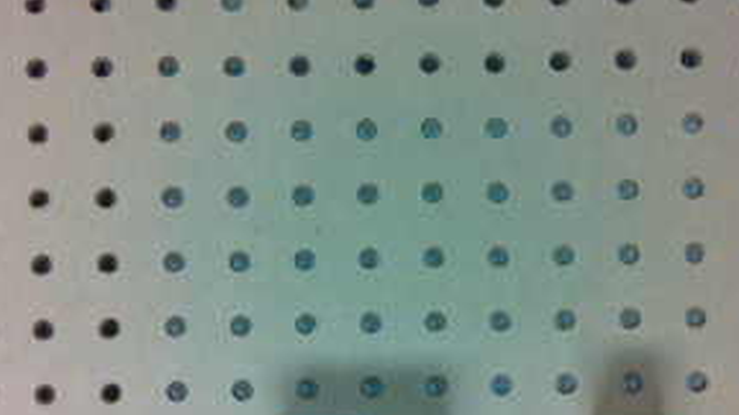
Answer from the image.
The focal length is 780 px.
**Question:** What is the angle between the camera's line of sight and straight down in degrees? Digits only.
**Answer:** 2

